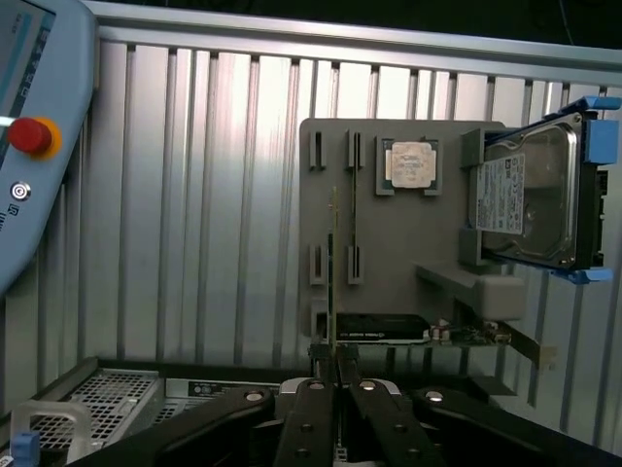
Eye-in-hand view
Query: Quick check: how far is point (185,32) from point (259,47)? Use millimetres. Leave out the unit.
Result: 74
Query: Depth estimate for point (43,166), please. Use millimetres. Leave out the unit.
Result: 333
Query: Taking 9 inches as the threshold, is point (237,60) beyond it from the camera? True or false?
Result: true
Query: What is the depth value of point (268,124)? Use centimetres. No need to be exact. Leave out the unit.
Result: 38
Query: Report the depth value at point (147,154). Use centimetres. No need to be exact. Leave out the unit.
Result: 37
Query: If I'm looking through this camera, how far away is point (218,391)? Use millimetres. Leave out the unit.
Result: 374
